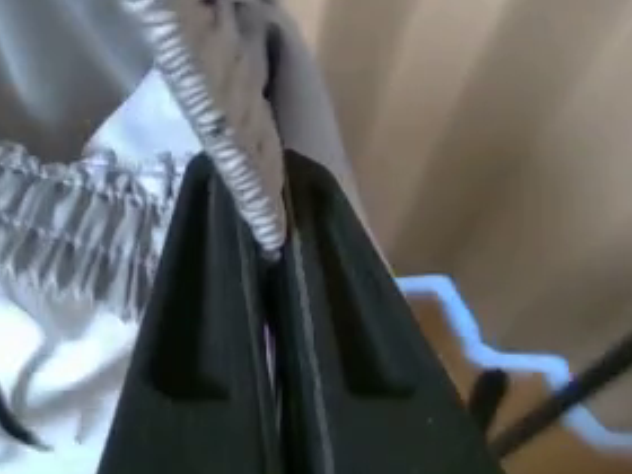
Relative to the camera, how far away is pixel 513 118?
2.780 ft

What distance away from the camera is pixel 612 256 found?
3.073ft

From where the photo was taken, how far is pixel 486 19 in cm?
76.3

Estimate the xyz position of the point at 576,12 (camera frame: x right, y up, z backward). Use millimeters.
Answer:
(238, 208, -712)

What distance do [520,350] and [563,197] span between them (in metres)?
0.358

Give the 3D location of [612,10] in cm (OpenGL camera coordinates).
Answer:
(26.3, 20.4, -69.5)

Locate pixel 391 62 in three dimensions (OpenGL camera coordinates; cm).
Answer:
(8.5, 20.1, -86.2)

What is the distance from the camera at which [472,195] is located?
0.971 m

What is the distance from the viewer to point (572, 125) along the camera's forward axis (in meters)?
0.813

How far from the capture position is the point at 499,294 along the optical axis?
3.623ft

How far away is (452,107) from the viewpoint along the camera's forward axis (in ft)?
2.877

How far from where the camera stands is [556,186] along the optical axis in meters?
0.892

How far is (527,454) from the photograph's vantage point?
1068mm
